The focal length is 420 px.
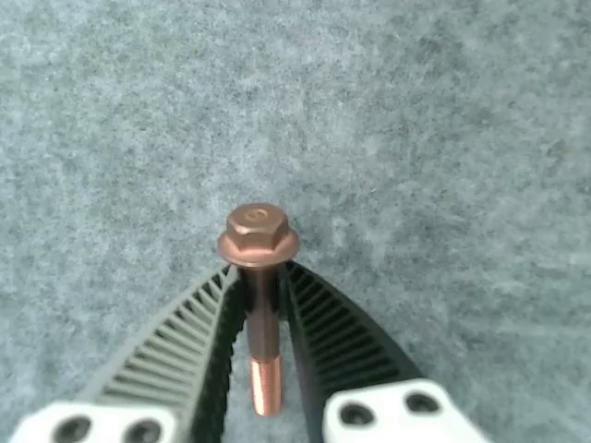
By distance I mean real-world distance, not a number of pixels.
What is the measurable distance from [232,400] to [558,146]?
145 mm

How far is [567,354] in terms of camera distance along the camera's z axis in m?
0.142

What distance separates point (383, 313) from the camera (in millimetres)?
144

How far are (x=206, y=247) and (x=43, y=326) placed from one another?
0.059 m

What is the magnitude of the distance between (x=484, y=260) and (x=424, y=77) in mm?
68

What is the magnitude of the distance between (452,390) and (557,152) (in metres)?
0.092

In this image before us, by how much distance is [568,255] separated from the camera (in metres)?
0.145

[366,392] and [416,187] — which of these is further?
[416,187]

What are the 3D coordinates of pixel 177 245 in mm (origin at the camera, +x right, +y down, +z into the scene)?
(-40, 7, 143)

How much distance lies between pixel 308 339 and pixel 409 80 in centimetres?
10.2

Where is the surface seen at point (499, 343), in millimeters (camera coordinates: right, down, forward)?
(70, 41, 143)

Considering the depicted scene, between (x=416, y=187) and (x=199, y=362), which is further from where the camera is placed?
(x=416, y=187)

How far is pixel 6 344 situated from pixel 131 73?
10.1 cm

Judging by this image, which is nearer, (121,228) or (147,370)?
(147,370)

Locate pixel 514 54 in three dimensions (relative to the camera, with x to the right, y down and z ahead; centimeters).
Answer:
(8.0, -6.2, 15.3)

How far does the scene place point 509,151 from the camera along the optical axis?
0.490 ft

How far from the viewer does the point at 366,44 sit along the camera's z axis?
5.95 inches

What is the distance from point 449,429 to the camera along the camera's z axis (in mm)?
69

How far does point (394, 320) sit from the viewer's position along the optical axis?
5.65 inches

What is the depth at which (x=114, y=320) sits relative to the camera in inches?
5.52

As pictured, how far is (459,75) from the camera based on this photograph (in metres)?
0.151
